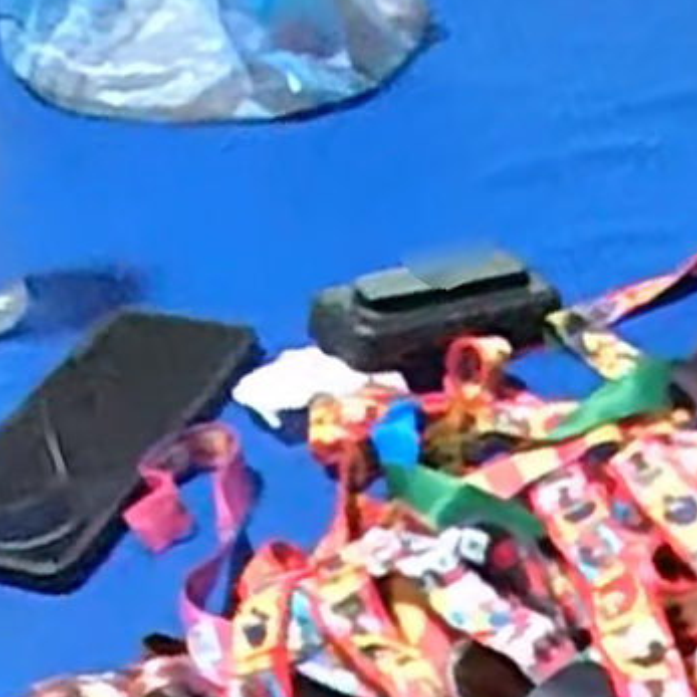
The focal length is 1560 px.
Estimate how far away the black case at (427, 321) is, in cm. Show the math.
Edge pixels: (321, 350), (555, 289)
Actual span ≈ 10.1 cm
Span in the image = √((555 - 321)² + (350 - 289)²) = 242 px
Depth = focal length · actual span / span in the image = 1560 · 10.1 / 242 = 65.1 cm
